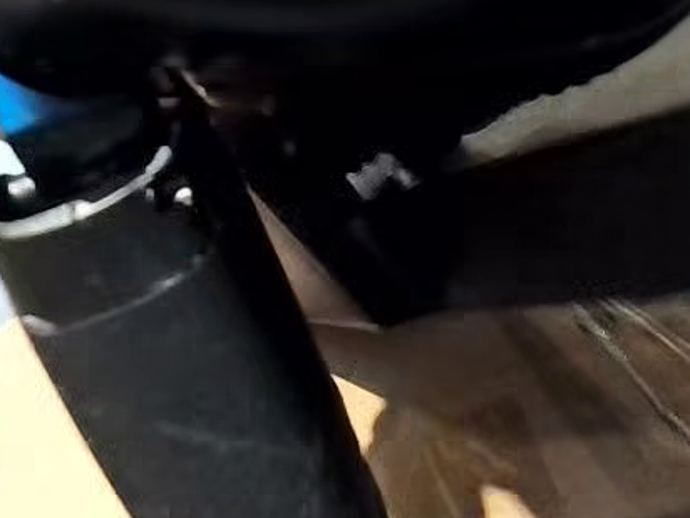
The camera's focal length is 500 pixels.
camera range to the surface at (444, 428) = 0.14 metres.
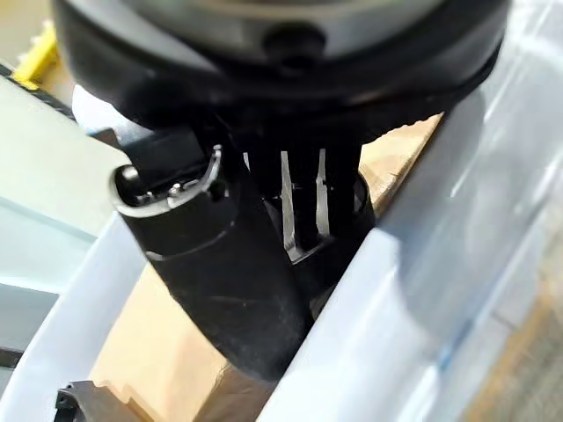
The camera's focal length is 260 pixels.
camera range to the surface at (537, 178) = 0.12 metres.
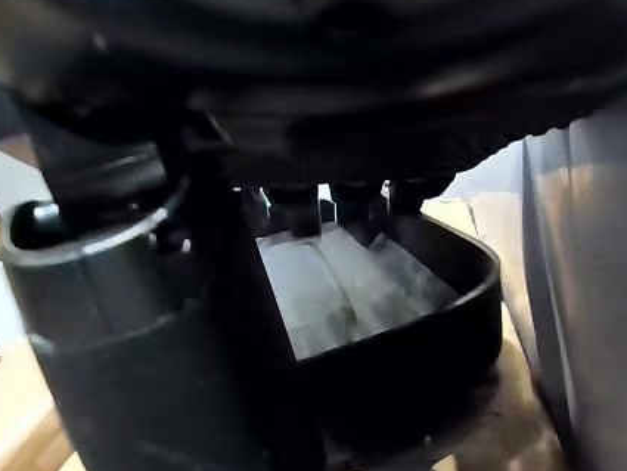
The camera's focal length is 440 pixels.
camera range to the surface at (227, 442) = 0.06 metres.
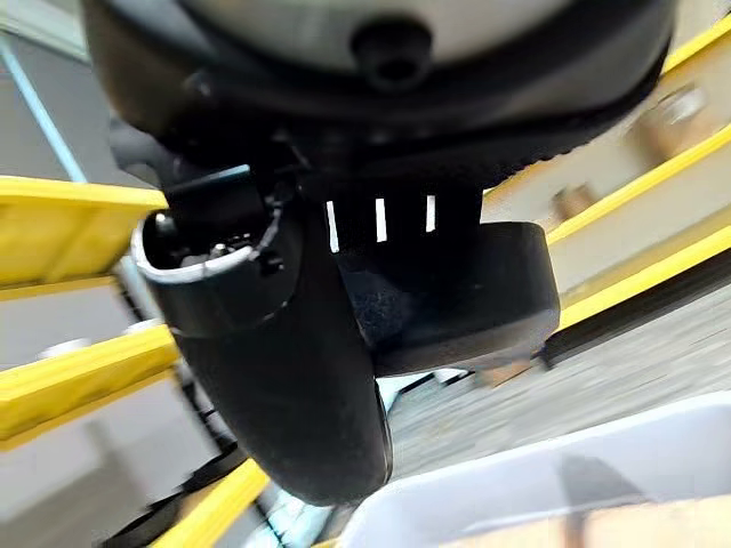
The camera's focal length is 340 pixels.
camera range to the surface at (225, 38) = 0.04 metres.
